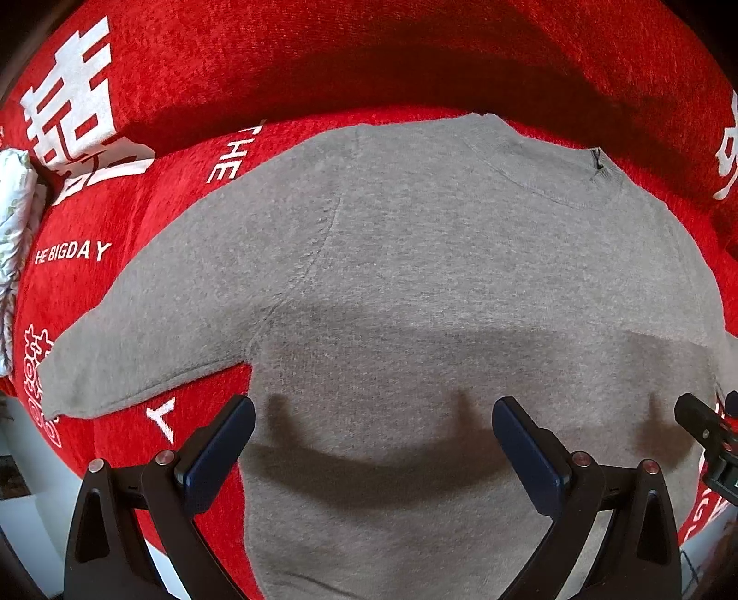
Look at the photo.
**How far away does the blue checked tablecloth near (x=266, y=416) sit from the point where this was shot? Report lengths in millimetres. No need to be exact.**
not found

**What's the camera's distance to pixel (x=371, y=142)? Report lengths in millimetres. No need to be exact.**
153

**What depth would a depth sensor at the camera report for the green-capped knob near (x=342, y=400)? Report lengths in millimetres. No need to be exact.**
not found

**Looking at this photo, what's the depth of pixel (x=382, y=205)? Report lengths in millimetres. No need to be exact.**
140

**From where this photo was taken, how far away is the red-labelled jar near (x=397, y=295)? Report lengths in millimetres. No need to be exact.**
not in frame

